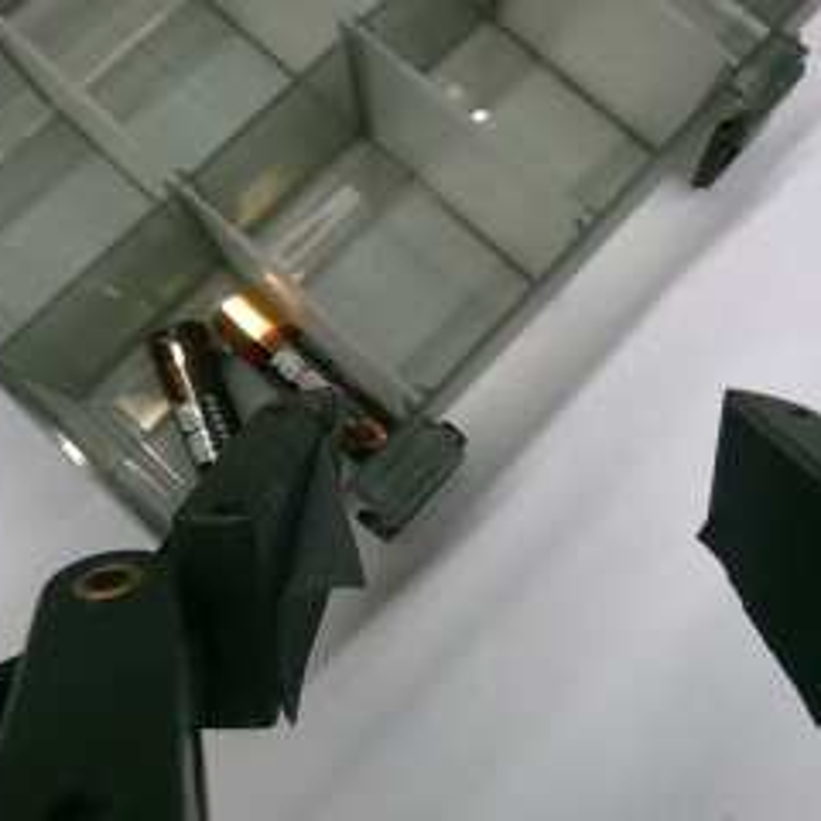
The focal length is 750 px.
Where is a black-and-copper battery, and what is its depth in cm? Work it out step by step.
Position in the image: (179, 347)
Edges: (168, 405), (226, 383)
Size in the image = sqrt((226 - 168)^2 + (405 - 383)^2) = 62 px
Actual size ≈ 1.3 cm
Distance from the camera = focal length * actual size / size in the image = 750 * 1.3 / 62 = 15.7 cm
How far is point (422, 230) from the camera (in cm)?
18.5
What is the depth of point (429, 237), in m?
0.185
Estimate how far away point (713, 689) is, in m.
0.169
